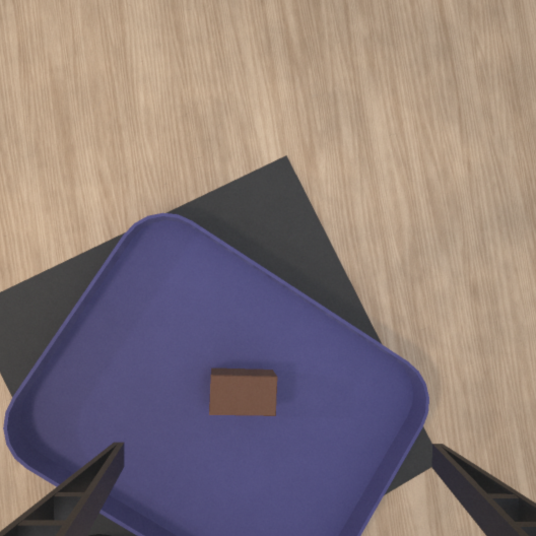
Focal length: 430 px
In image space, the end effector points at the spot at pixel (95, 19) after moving up.
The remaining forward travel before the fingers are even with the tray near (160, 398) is 7.6 inches.
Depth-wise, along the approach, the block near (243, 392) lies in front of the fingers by 6.8 inches.
